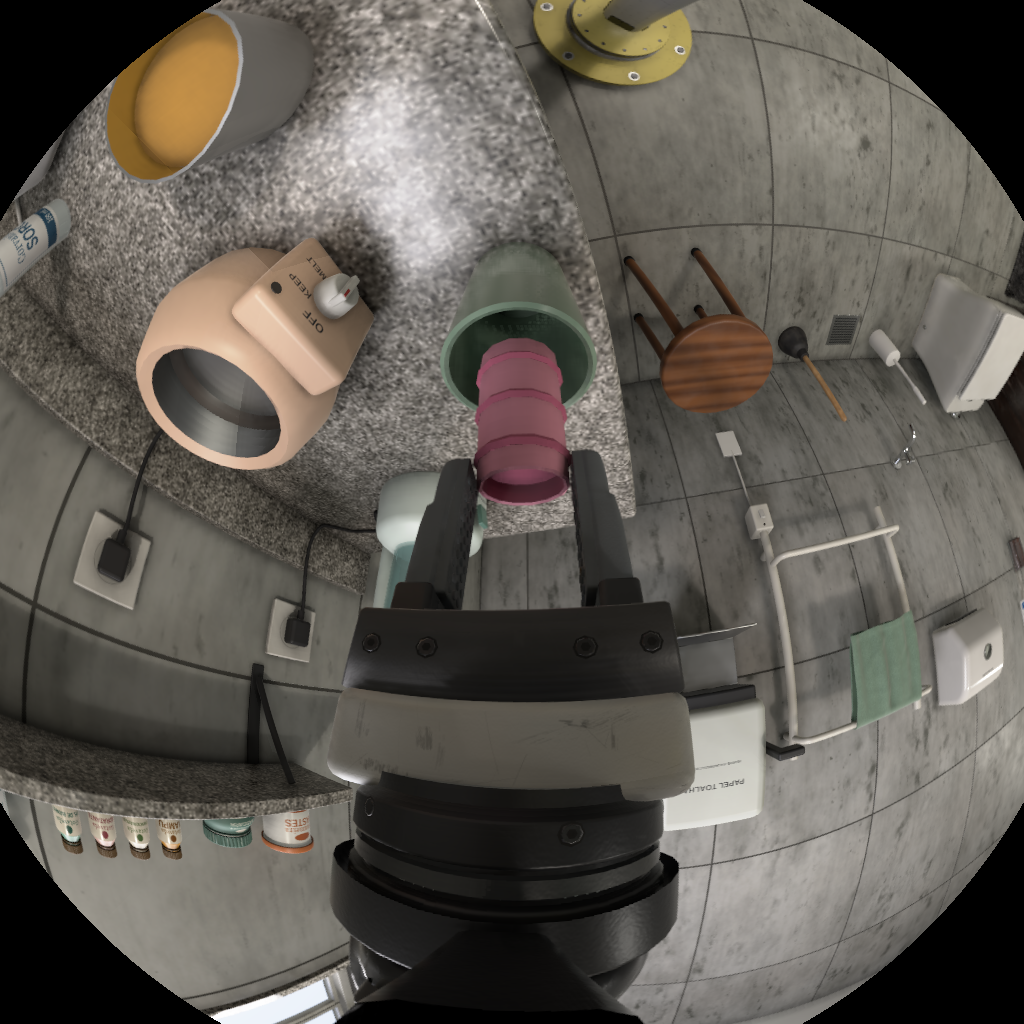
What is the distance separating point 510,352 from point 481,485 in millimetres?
54

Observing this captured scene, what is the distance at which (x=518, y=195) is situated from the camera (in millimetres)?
144

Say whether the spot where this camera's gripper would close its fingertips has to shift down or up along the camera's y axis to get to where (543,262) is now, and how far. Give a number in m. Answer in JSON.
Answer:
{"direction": "up", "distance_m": 0.118}

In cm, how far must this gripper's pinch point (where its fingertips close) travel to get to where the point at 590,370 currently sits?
6.3

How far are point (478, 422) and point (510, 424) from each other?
2.3 cm

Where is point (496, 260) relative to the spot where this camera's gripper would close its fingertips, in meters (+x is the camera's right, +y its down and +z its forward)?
(-0.012, -0.119, 0.026)

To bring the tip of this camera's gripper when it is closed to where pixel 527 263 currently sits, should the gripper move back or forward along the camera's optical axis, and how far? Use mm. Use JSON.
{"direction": "forward", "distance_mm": 19}

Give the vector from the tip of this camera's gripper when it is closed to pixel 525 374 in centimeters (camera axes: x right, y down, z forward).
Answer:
(0.1, -3.6, -0.4)

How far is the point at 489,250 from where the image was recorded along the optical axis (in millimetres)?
176

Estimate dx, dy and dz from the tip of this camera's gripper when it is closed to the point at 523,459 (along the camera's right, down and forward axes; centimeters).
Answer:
(0.0, -0.2, -1.7)

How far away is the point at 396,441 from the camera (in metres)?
0.346

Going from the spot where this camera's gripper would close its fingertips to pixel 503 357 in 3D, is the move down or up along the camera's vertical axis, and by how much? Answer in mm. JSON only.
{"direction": "up", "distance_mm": 45}

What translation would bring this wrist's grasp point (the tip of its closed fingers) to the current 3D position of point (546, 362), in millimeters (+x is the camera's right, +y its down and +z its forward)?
(10, -44, 2)

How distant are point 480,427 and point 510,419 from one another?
0.58 inches

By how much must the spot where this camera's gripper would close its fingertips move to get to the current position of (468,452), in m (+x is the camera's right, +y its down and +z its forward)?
(-0.049, -0.047, 0.235)

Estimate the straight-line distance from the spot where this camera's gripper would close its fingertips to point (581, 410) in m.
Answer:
0.201

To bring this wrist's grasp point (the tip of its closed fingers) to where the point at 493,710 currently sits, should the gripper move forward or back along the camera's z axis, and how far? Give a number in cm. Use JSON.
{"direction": "back", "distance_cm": 7.3}

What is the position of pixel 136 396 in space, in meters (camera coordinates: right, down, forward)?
(-0.440, -0.135, 0.230)

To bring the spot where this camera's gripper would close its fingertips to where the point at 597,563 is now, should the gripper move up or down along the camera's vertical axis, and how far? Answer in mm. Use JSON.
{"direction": "down", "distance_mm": 28}

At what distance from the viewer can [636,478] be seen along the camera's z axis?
1.112m
